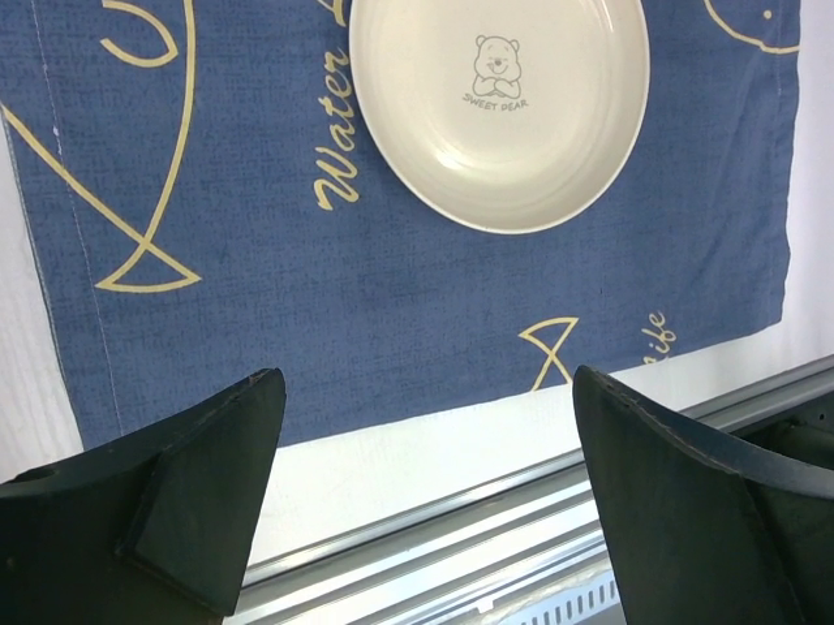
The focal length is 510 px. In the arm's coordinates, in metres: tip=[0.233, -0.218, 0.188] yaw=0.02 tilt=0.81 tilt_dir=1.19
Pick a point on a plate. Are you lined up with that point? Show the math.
Plate: pixel (502, 107)
Where the gripper would land if lowered straight down: (324, 309)
Error right in the picture ≈ 0.114 m
Error up in the picture ≈ 0.124 m
Picture right, in the arm's axes = (cos(yaw), sin(yaw)) = (cos(0.02), sin(0.02)) = (1.000, 0.020)
Picture up, in the arm's axes = (-sin(yaw), cos(yaw)) = (-0.020, 1.000)
Move = error right × picture right + error up × picture up = 0.114 × (1.000, 0.020) + 0.124 × (-0.020, 1.000) = (0.112, 0.126) m
Target = tip + move = (0.233, -0.218) + (0.112, 0.126) = (0.345, -0.092) m
Length of the move = √(0.112² + 0.126²) = 0.169 m
Lined up (within 0.02 m)? 0.169 ≥ 0.02, so no
